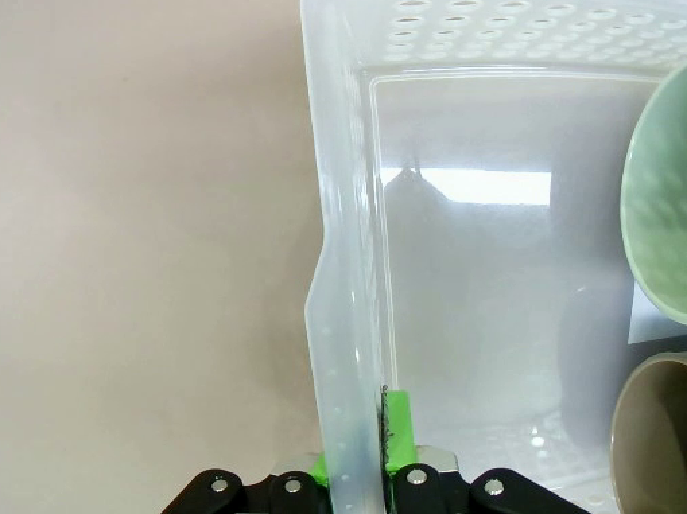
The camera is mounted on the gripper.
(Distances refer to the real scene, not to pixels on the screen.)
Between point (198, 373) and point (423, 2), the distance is 0.17 metres.
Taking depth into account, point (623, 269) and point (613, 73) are 0.08 metres apart.
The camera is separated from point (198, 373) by 0.21 metres.
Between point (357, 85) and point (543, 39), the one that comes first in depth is point (543, 39).
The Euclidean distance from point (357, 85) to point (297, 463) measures 0.13 metres.
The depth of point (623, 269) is 0.18 metres.
